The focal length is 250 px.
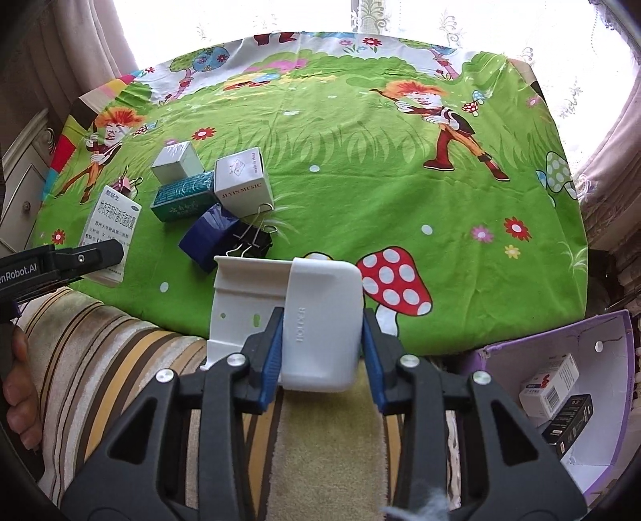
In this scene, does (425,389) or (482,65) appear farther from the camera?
(482,65)

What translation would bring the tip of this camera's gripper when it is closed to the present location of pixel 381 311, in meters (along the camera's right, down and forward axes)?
(0.038, 0.006, 0.035)

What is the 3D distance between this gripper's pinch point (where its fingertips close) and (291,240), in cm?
8.4

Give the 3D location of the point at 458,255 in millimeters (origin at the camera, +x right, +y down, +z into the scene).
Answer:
(110, 5, 181)

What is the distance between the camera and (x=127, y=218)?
0.482 feet

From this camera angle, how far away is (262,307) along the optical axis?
0.13 meters

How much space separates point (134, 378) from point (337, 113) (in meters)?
0.34

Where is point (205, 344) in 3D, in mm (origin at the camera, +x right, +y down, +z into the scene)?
(-76, 61, 136)

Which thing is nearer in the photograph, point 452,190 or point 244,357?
point 244,357

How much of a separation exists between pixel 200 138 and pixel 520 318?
16.43 inches

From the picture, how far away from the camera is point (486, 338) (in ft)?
0.48

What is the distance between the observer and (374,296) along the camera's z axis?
0.557ft

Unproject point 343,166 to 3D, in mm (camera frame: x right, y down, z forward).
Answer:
(19, -82, 235)

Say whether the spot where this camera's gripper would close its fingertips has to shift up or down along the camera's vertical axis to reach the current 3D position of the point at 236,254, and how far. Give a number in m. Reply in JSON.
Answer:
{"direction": "up", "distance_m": 0.033}

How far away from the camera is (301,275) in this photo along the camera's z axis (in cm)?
11.1

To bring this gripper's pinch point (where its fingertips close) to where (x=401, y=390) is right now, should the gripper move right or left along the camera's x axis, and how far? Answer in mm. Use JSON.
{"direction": "right", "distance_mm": 24}

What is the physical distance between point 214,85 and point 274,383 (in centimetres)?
55.1

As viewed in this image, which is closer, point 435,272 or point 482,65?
point 435,272

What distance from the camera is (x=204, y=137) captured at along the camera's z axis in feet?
0.94

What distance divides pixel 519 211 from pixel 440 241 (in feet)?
0.39

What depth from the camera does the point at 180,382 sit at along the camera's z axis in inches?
2.51

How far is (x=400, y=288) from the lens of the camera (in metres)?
0.17

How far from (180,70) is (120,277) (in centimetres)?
60.2

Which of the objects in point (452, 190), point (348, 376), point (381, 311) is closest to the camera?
point (348, 376)

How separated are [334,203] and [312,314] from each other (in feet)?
0.42

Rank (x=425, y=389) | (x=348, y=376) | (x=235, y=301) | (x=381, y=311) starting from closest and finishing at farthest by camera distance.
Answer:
(x=425, y=389) < (x=348, y=376) < (x=235, y=301) < (x=381, y=311)

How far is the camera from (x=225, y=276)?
132 millimetres
